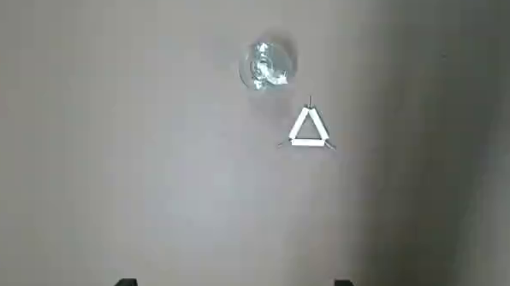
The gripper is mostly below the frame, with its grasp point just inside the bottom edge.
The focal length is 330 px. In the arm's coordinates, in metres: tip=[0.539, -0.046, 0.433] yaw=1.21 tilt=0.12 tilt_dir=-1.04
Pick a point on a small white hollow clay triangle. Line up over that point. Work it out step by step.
Small white hollow clay triangle: pixel (308, 110)
Going straight down, the gripper lands at: (274, 150)
Offset right in the image ≈ 0.055 m
Offset up in the image ≈ 0.070 m
Image right, in the arm's axes = (cos(yaw), sin(yaw)) = (cos(1.21), sin(1.21)) = (0.353, 0.936)
Image up, in the arm's axes = (-sin(yaw), cos(yaw)) = (-0.936, 0.353)
Move = offset right × image right + offset up × image up = 0.055 × (0.353, 0.936) + 0.070 × (-0.936, 0.353) = (-0.046, 0.076) m
Goal = tip + move = (0.539, -0.046) + (-0.046, 0.076) = (0.493, 0.030) m
Length of the move = √((-0.046)² + 0.076²) = 0.089 m
Already lined up (within 0.02 m)? 0.089 ≥ 0.02, so no
